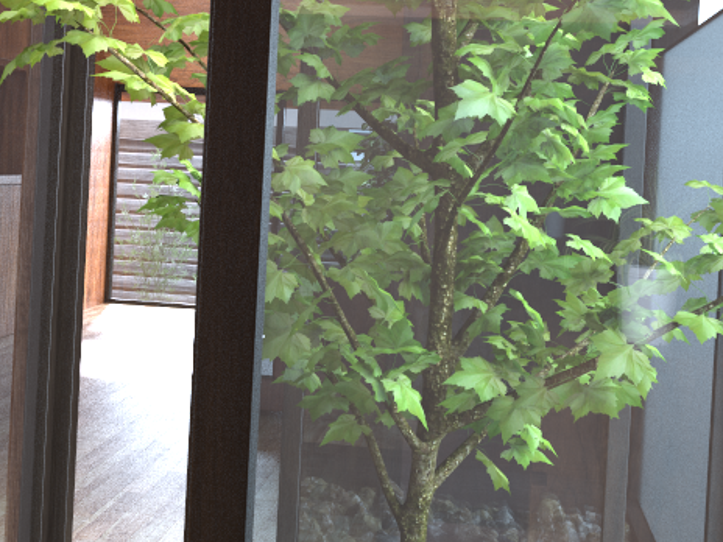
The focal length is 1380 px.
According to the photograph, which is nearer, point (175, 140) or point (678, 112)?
point (678, 112)

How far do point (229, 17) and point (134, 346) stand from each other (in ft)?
22.0

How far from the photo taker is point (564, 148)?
1.06 metres

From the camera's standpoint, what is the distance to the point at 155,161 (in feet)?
31.6

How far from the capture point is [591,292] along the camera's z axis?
3.51ft

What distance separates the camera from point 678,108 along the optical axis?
1.05 metres

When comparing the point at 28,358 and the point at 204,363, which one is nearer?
the point at 204,363

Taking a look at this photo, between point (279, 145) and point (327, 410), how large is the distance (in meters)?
0.21

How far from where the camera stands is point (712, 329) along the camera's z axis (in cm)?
106

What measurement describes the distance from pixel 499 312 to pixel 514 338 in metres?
0.02

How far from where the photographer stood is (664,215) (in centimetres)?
106

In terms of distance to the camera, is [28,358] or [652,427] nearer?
[652,427]

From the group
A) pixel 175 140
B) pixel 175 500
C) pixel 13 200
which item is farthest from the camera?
pixel 175 500

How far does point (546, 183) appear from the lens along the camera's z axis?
3.50 ft

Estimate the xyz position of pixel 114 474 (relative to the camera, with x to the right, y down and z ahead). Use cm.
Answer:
(-83, 68, 462)

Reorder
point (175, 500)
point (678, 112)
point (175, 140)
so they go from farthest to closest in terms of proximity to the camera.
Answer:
point (175, 500) → point (175, 140) → point (678, 112)

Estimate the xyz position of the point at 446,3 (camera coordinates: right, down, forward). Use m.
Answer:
(0.07, -0.21, 1.06)

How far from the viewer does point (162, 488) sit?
4.48m

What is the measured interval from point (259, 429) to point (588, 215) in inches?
12.0

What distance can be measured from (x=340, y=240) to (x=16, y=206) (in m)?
2.02

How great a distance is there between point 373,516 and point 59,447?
2.28m

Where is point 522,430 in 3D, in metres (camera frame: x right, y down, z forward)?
(0.12, 0.12, 1.08)

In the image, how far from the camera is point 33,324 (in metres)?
3.14
